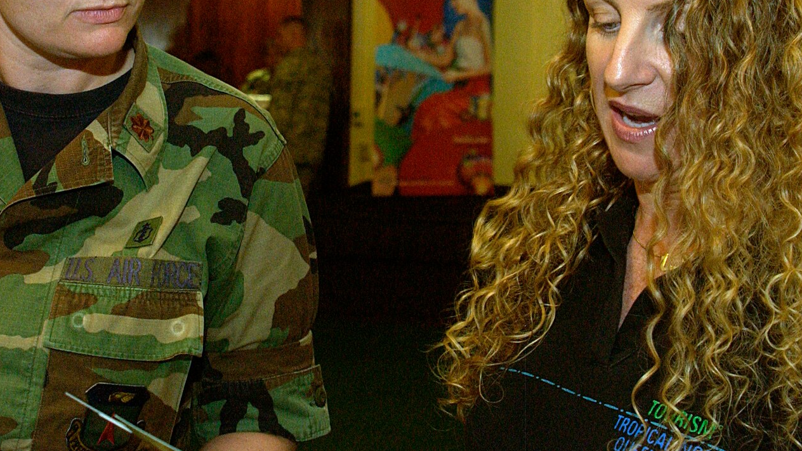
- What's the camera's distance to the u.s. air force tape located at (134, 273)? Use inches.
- 52.9 in
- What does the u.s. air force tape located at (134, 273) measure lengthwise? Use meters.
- 0.117 m
